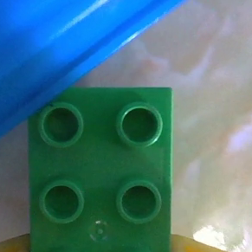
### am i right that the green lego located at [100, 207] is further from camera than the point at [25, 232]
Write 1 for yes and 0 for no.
0

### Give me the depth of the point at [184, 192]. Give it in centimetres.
10.1 cm

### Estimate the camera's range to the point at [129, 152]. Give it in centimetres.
7.3 cm

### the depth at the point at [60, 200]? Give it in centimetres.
7.3 cm

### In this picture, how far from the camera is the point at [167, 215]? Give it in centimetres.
7.5 cm

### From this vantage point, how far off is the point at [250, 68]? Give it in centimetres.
10.1 cm

